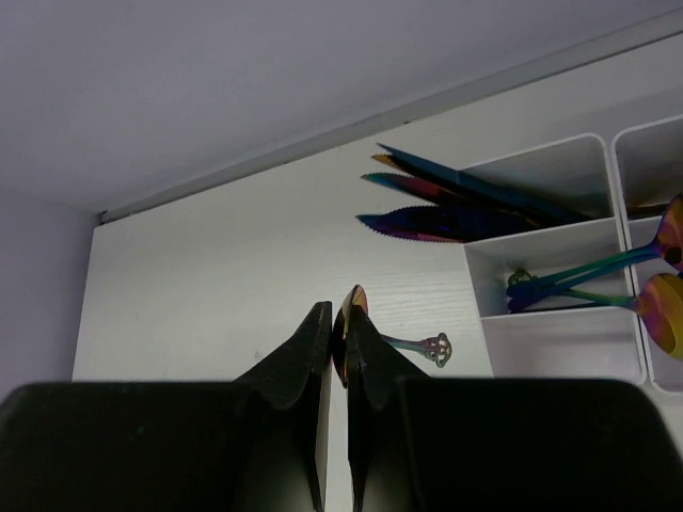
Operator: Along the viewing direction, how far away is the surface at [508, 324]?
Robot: 31.1 cm, roughly.
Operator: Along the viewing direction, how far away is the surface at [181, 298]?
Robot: 64.3 cm, roughly.
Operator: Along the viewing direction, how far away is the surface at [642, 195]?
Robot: 31.0 cm, roughly.
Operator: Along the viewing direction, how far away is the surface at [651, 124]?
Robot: 22.8 cm, roughly.
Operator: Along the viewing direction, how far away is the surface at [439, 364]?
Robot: 40.6 cm, roughly.
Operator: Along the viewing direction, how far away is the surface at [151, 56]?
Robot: 43.3 cm, roughly.
